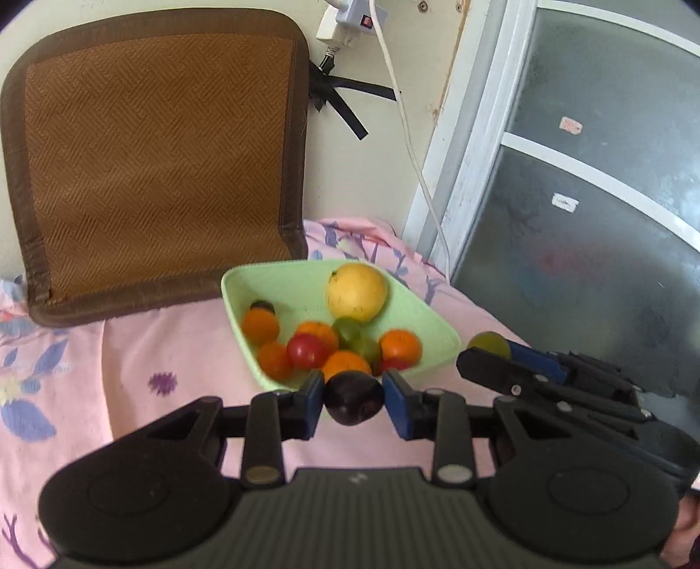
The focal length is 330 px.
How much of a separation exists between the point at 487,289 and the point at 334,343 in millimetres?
373

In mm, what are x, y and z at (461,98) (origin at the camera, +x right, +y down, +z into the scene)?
(181, -353, 470)

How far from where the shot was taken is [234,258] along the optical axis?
38.7 centimetres

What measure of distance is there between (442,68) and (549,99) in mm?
200

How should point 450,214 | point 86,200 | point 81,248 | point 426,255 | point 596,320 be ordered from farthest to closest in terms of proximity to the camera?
1. point 426,255
2. point 450,214
3. point 596,320
4. point 81,248
5. point 86,200

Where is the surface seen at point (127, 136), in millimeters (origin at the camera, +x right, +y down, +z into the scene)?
(-250, -178, 254)

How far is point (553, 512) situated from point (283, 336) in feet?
0.94

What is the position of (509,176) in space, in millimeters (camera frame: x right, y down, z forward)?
(245, -201, 458)

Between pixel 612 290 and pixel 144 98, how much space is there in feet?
2.08

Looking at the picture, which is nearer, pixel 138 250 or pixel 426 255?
pixel 138 250

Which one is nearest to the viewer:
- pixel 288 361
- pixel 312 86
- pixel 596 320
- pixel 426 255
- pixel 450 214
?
pixel 288 361

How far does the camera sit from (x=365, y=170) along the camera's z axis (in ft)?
1.65

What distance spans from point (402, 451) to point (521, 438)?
172mm

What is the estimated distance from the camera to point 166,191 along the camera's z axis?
0.32m

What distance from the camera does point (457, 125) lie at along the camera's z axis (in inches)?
19.46

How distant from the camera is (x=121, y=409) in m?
0.18

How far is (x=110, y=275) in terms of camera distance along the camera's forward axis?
302 mm

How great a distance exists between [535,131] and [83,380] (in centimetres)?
63.3

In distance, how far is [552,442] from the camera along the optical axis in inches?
2.48

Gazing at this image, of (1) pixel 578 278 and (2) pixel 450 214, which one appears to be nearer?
(1) pixel 578 278

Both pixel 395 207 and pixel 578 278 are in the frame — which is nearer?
pixel 578 278

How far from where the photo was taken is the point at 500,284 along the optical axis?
0.52 meters

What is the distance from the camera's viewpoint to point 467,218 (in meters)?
0.53
